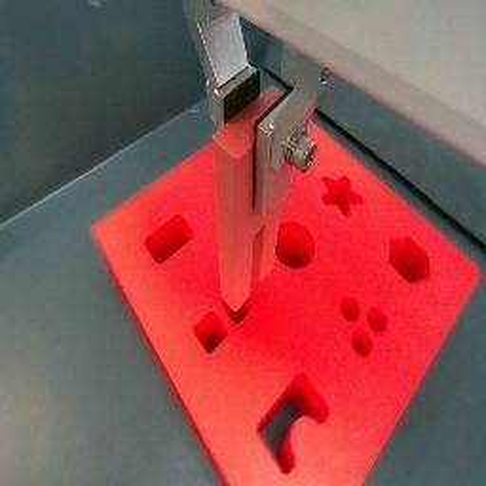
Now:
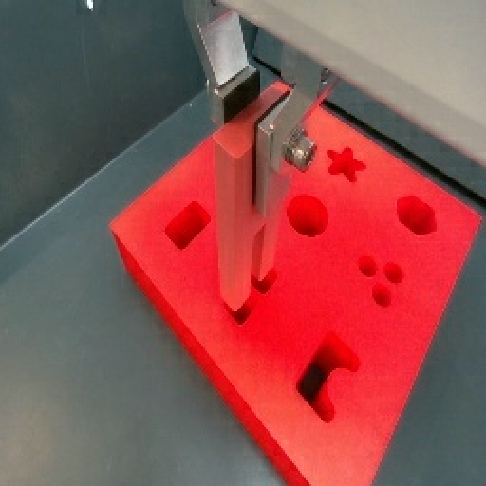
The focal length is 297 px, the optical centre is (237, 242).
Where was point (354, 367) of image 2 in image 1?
[321, 417]
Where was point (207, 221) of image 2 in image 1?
[190, 236]
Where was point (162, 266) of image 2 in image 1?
[138, 279]
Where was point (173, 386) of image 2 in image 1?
[141, 400]
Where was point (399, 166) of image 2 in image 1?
[398, 204]
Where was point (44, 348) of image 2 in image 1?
[19, 341]
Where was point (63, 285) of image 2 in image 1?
[46, 279]
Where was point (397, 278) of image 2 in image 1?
[380, 326]
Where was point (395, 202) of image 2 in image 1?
[389, 242]
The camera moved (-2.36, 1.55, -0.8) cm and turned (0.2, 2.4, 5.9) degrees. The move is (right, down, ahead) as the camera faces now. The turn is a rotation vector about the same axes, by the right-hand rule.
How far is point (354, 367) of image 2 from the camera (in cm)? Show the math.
Match in image 1: (321, 417)
Lens distortion: small, but non-square pixels can throw off triangulation
Estimated depth ~ 20.2 cm
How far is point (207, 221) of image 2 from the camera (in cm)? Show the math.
Match in image 1: (190, 236)
Lens distortion: small
Corrected for the turn = (190, 236) rotated by (-0.2, -2.4, -5.9) degrees = (177, 243)
Disparity in x = 177 - 207 = -30 px
Pixels from centre = 177 - 237 = -60 px
Depth = (focal length * move right - pixels from centre * move ahead) / disparity = (297 * (-2.36) - (-60) * (-0.8)) / (-30) = (-700.92 - 48) / (-30) = -748.92 / (-30) = 25.0 cm
